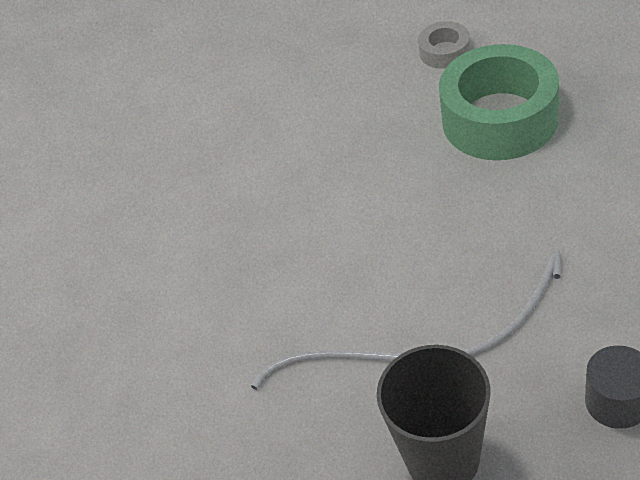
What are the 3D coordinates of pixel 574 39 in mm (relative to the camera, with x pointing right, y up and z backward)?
(264, 208, -1116)

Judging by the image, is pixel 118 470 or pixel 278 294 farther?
pixel 278 294

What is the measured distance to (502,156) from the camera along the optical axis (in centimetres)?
101.6

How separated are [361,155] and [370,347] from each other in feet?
0.75

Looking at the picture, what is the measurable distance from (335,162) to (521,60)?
20.4cm

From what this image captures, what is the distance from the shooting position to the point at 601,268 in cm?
91.9

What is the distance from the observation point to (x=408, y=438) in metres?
0.73

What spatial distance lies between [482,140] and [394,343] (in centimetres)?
22.6

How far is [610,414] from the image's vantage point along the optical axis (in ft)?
2.65

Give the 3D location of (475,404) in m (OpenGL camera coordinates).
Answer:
(0.114, -0.121, -0.789)

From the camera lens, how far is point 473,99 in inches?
42.39

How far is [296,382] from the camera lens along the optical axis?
89.2 cm

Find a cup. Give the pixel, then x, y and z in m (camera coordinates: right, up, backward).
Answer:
(436,408), at (0.089, -0.129, -0.822)

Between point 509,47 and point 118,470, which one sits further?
point 509,47

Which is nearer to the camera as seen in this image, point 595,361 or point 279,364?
point 595,361

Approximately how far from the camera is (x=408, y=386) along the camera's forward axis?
0.80 m

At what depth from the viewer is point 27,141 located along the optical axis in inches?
45.18

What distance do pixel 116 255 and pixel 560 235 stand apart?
41.1cm
